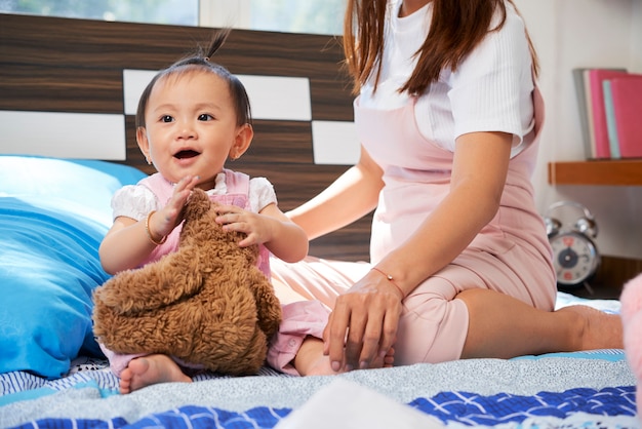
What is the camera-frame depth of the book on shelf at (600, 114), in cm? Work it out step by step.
Edge pixels: (605, 69), (605, 158)
Physical span parallel to the image plane ≈ 35.9 cm
Span in the image = 158 - 69 = 89 px
Focal length ≈ 780 px
Distance = focal length * physical span / span in the image = 780 * 35.9 / 89 = 314.6 cm
